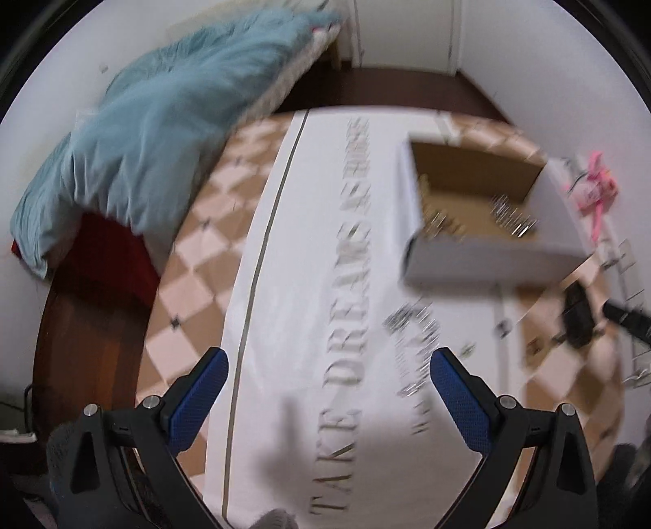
Operator: Which one is deeper in the image, the open white cardboard box located at 480,212 or the surface at 291,411?
Robot: The open white cardboard box located at 480,212 sits farther back.
Operator: Can you tell me whether the surface at 275,438 or the teal blanket located at 155,122 is closer to the camera?
Robot: The closer one is the surface at 275,438.
Operator: camera to the white lettered cloth located at 317,285 distance pls
Robot: 0.213 m, roughly.
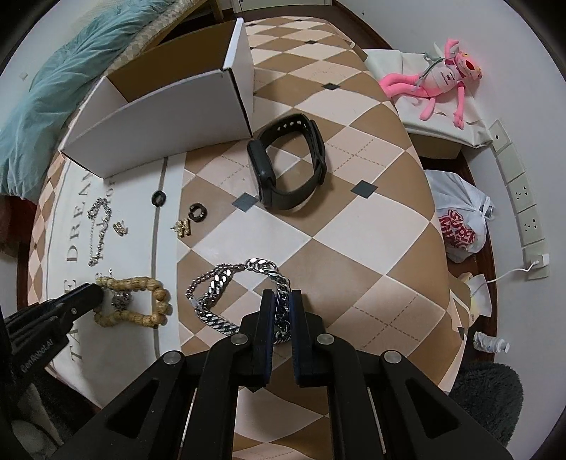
Operator: Which one is deeper in the image, the plastic bag located at 460,219 or the brown-and-cream checked cover located at 354,226?
Robot: The plastic bag sits farther back.
Operator: Can you tell me whether the surface at 287,63 or the surface at 432,176 is closer to the camera?
Robot: The closer one is the surface at 287,63.
Operator: camera to the surface at 392,243 distance pls
Robot: 0.121 m, roughly.
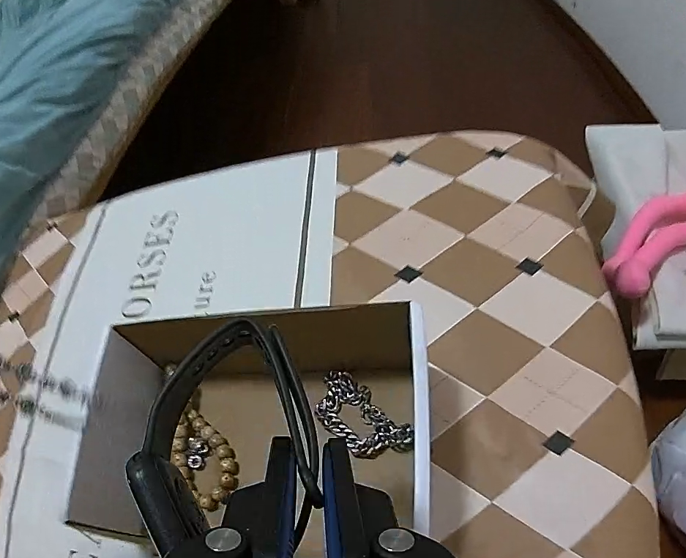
Operator: Which one is deeper in the image, the box located at 422,408 or the tabletop located at 515,290?
Robot: The tabletop sits farther back.
Operator: Can you tell me whether the surface at 424,490 or the black watch located at 164,488 is closer to the camera?
Robot: The closer one is the black watch located at 164,488.
Operator: camera to the surface at 556,360 distance pls
Robot: 0.242 m, roughly.
